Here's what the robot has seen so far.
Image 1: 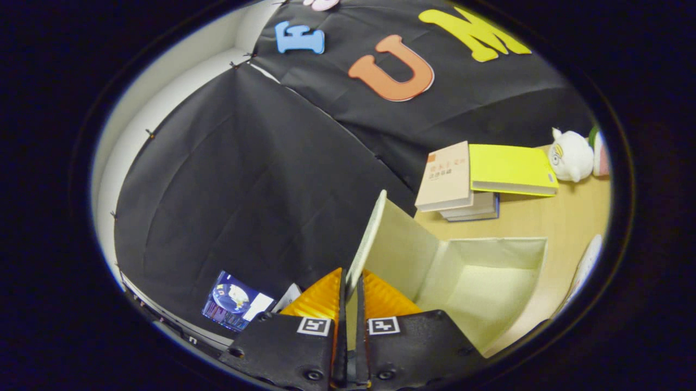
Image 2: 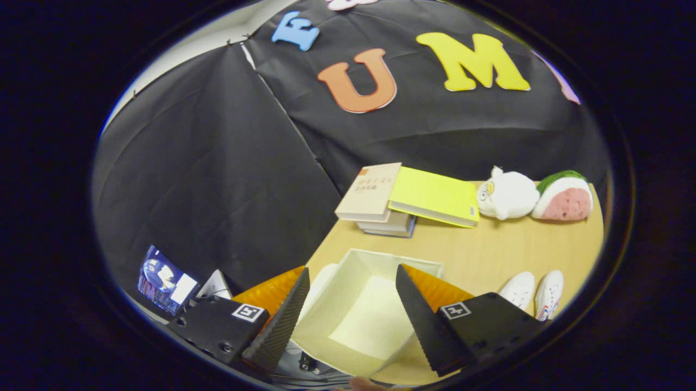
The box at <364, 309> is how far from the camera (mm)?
331 mm

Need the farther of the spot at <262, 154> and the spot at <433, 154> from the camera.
The spot at <262, 154>

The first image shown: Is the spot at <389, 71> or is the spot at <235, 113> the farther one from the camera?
The spot at <235, 113>

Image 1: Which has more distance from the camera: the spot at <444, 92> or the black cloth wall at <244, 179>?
The black cloth wall at <244, 179>

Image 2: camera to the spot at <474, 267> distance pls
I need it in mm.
316 mm

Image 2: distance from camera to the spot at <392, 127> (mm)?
608 mm

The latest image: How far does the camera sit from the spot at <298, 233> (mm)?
909 mm

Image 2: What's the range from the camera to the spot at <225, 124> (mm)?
556 mm

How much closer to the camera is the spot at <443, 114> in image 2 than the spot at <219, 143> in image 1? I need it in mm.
103 mm

